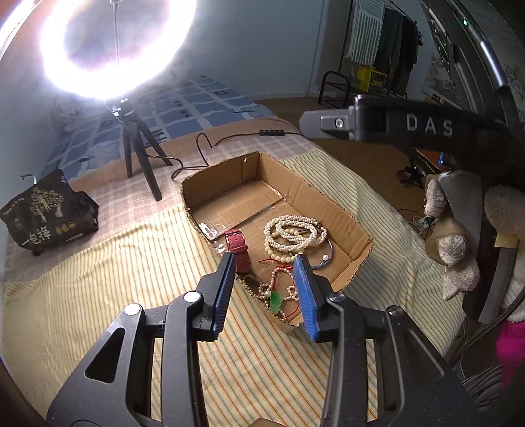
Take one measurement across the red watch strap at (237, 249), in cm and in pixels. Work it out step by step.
Real span ≈ 5.7 cm
Endpoints: (230, 229), (246, 272)
Span in pixels = √((246 − 230)² + (272 − 229)²) = 46 px
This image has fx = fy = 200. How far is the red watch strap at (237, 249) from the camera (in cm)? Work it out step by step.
Distance from the camera = focal length × real span ÷ span in pixels = 200 × 5.7 ÷ 46 = 24.8 cm
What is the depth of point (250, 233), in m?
0.312
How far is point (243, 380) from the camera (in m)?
0.173
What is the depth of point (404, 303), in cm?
24.0
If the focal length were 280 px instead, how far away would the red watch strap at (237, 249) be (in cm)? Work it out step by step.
Distance from the camera = focal length × real span ÷ span in pixels = 280 × 5.7 ÷ 46 = 34.7 cm
